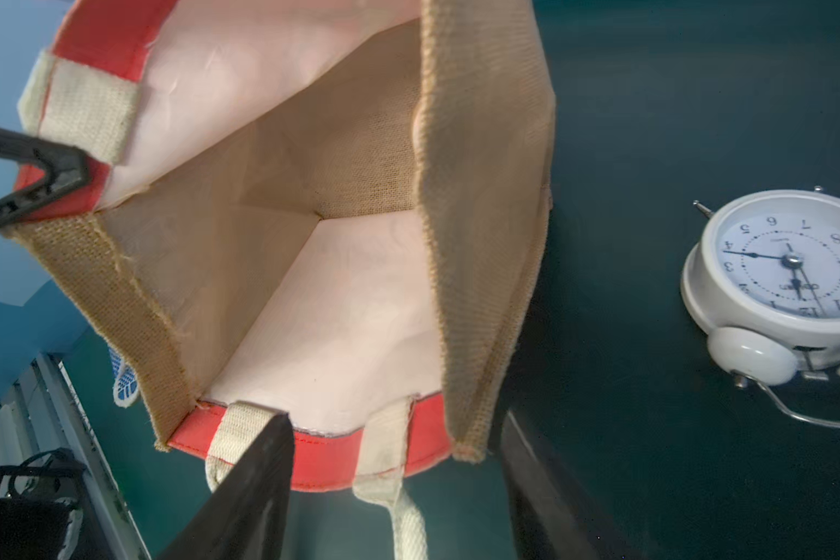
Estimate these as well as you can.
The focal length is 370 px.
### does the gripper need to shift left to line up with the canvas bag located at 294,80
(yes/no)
yes

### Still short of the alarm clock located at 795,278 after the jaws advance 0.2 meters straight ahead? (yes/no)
no

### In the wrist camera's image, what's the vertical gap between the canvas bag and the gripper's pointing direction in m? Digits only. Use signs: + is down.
-0.072

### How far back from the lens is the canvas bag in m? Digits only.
0.193

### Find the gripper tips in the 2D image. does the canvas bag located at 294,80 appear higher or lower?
higher

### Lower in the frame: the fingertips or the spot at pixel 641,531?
the spot at pixel 641,531

